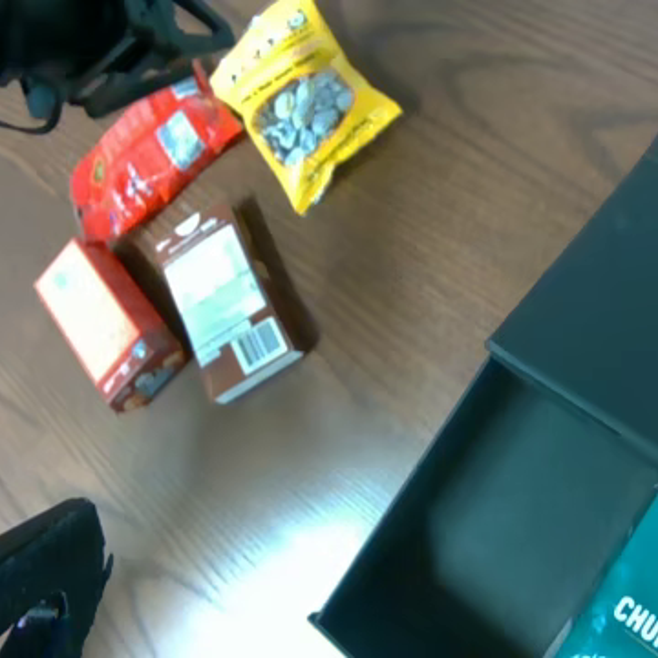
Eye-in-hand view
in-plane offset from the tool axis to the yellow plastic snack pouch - 6 cm to the left, 3 cm up
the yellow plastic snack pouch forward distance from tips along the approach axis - 41 cm
